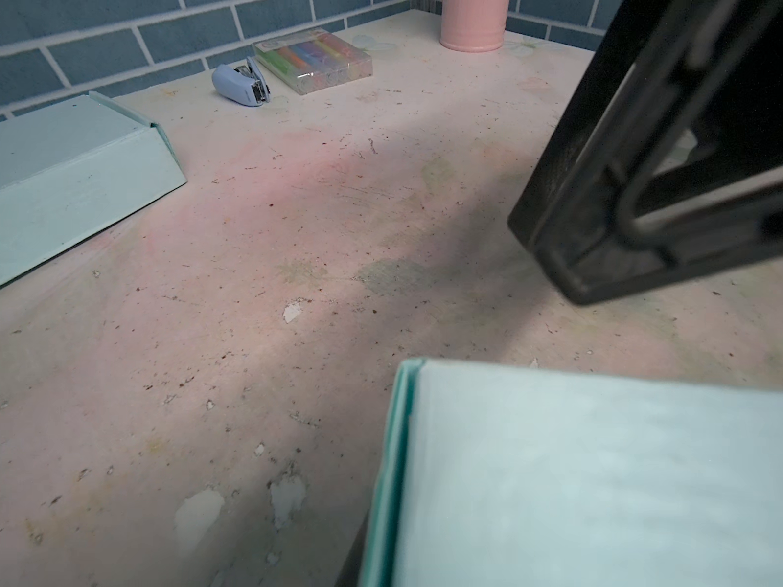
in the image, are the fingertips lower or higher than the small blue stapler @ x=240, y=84 lower
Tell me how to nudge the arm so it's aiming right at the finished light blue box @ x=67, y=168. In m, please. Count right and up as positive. [-0.222, 0.075]
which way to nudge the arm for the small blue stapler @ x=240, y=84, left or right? left
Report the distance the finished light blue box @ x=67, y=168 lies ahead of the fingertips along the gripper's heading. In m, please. 0.177
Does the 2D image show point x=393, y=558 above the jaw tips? no
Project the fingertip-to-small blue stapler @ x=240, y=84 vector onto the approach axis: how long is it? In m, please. 0.357
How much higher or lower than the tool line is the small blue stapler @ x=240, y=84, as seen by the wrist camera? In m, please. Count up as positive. 0.140
